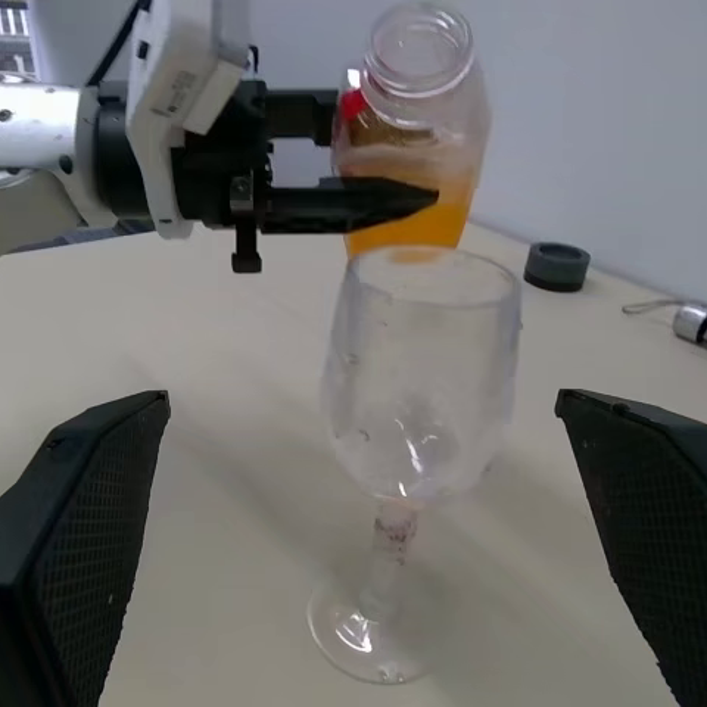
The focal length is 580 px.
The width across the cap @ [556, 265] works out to 0.065 m.
